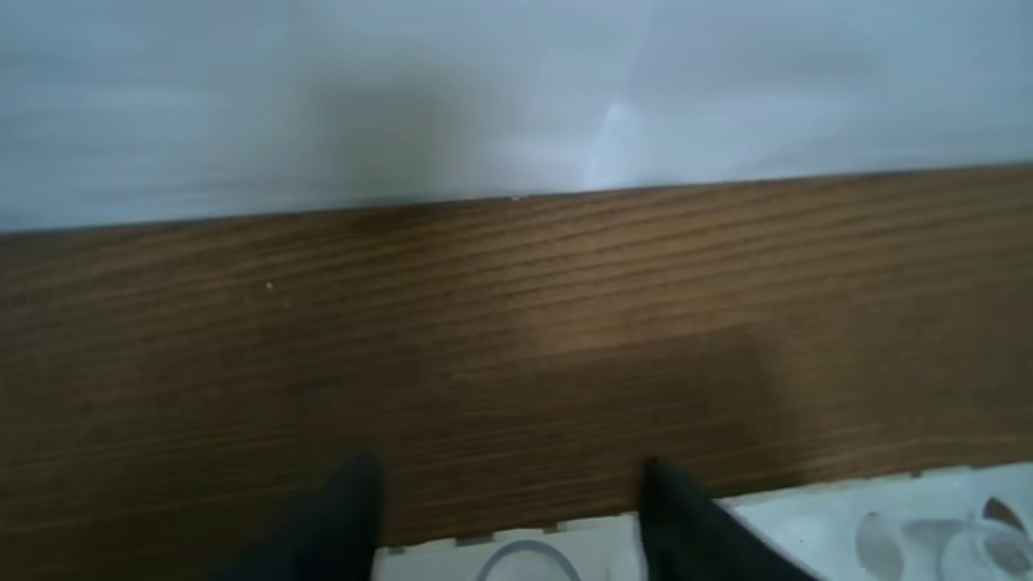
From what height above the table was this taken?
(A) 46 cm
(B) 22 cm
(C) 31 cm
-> B
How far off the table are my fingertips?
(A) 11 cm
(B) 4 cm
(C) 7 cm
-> A
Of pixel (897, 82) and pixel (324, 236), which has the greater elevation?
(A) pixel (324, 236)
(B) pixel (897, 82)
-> B
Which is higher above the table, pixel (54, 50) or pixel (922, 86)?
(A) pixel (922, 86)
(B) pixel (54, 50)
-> B
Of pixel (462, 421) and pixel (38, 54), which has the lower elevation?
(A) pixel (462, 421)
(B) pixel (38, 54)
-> A
